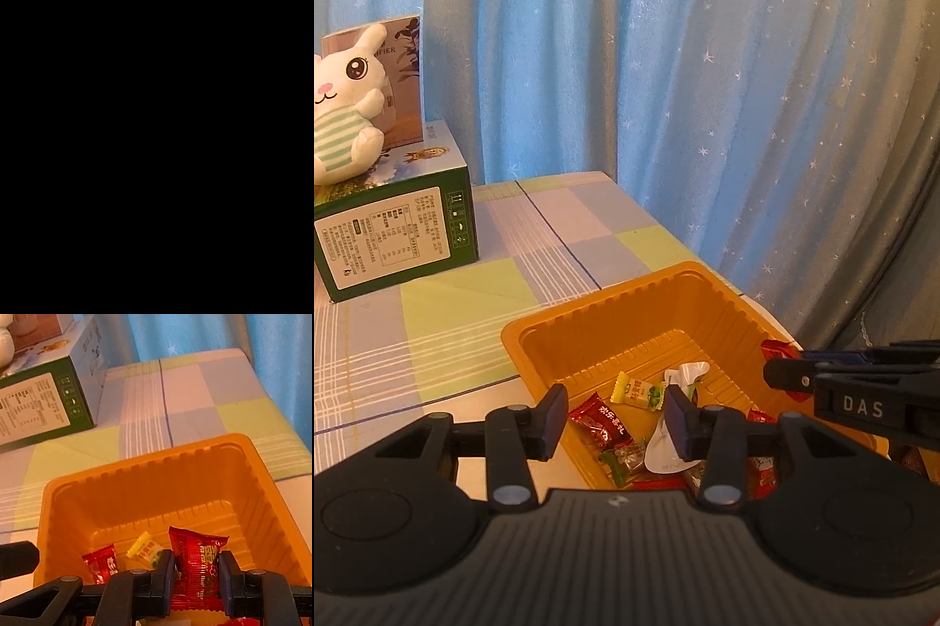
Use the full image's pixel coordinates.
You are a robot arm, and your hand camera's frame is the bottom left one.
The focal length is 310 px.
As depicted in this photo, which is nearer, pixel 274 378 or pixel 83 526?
pixel 83 526

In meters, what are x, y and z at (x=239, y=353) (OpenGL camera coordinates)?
(0.165, 0.240, -0.601)

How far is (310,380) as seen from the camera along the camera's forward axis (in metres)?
0.69

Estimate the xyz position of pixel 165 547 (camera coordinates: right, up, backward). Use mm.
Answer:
(8, -77, -310)

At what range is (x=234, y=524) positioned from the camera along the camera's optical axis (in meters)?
0.31

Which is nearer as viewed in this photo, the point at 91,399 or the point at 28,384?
the point at 28,384

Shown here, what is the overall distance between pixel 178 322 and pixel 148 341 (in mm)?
86

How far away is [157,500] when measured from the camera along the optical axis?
33.1 centimetres

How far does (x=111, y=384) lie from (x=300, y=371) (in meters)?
0.46

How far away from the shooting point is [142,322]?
686 millimetres

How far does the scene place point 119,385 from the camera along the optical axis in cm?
58.6

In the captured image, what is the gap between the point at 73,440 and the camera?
1.577ft

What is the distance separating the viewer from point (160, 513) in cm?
33.8

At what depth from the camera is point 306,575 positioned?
189mm

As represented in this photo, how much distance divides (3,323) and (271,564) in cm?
48.4

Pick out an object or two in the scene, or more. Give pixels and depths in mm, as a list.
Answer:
- red snack packet (197, 566): 136 mm
- orange tray (151, 469): 315 mm

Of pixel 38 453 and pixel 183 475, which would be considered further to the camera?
pixel 38 453

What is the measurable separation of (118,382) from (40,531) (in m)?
0.40
